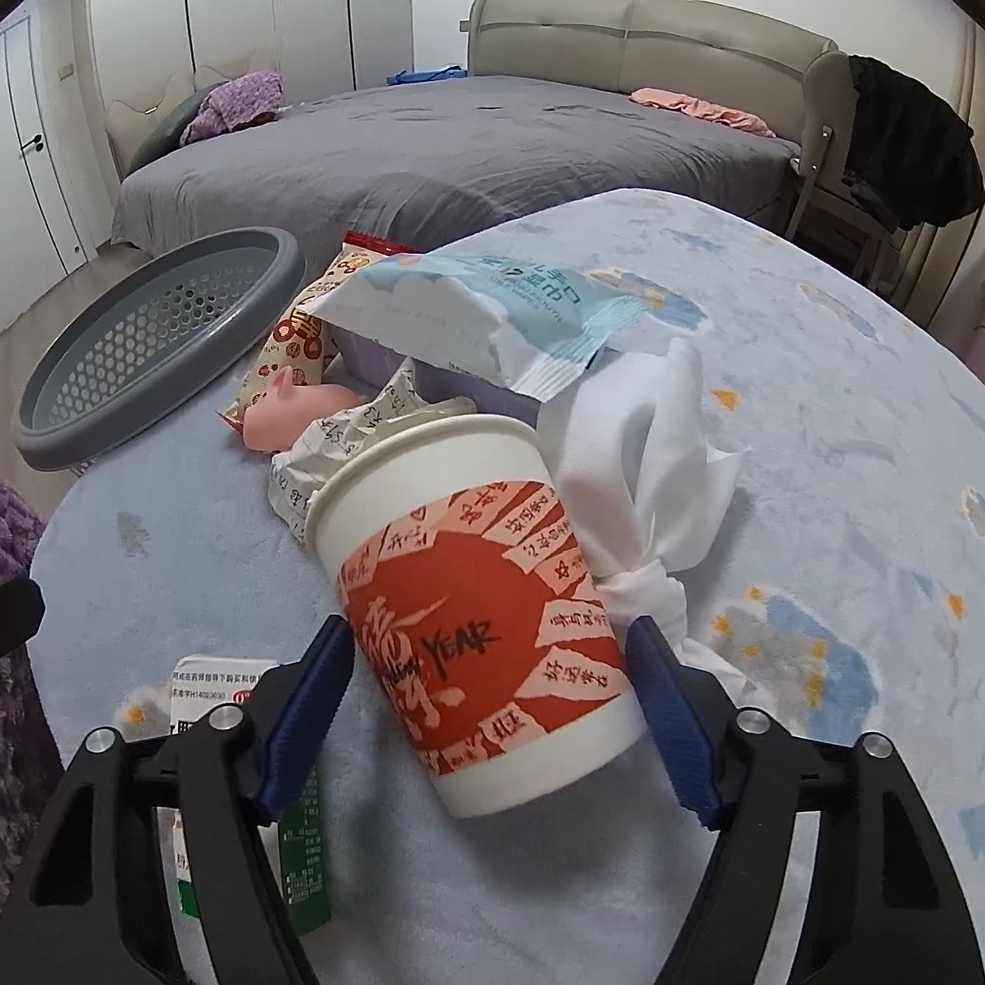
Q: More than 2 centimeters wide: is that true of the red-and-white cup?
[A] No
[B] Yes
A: B
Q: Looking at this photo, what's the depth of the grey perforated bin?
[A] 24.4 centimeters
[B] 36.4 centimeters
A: B
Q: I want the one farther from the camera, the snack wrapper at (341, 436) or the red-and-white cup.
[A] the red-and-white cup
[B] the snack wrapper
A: B
